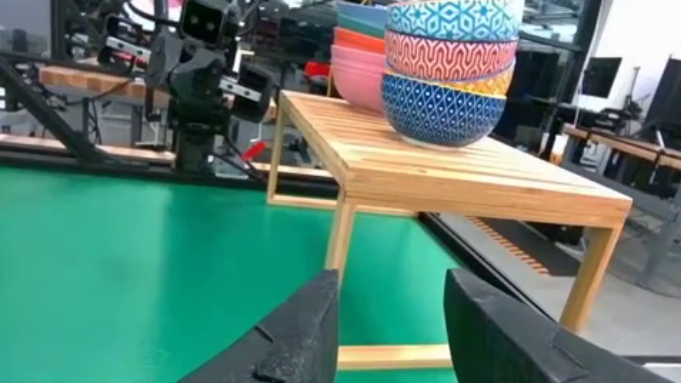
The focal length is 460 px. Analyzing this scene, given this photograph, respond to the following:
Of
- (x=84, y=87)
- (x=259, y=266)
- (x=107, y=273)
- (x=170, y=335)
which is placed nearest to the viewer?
(x=170, y=335)

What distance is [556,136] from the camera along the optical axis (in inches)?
160.17

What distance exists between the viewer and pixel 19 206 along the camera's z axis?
54.8 centimetres

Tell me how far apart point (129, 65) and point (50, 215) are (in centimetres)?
19.4

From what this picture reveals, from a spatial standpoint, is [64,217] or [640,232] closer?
[64,217]

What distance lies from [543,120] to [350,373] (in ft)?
15.229

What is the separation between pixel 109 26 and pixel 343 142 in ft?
1.064

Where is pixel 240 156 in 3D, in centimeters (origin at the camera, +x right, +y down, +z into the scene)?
(-16.2, -5.6, 77.1)

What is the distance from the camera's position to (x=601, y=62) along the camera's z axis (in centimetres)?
390.5

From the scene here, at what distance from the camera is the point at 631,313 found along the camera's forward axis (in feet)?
7.875

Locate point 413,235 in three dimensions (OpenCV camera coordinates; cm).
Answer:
(10.9, 6.5, 68.8)

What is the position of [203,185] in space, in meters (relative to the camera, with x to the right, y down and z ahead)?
(-0.212, -0.009, 0.733)

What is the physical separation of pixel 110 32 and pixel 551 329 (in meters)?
0.577

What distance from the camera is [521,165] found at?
43.0 cm

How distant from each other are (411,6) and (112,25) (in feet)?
1.112

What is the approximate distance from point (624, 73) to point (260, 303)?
474.7 cm

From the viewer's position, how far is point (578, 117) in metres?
3.878

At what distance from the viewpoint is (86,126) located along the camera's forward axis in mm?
1637

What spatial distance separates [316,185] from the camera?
793 millimetres

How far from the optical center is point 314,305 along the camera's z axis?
0.274 feet

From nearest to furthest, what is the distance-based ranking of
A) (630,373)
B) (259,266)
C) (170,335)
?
(630,373), (170,335), (259,266)

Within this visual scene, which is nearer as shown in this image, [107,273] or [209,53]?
[107,273]

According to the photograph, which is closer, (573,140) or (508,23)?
(508,23)
